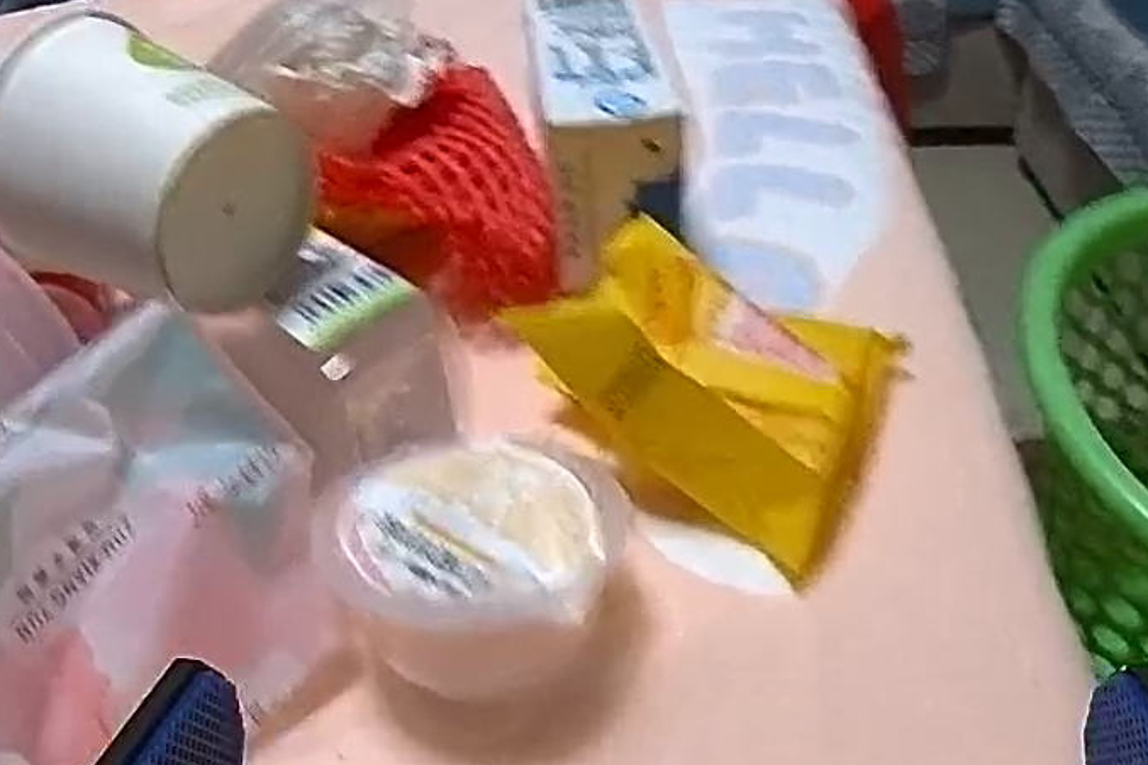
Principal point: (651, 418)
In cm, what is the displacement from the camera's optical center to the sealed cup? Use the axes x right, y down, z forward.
[-3.9, 3.7, 21.5]
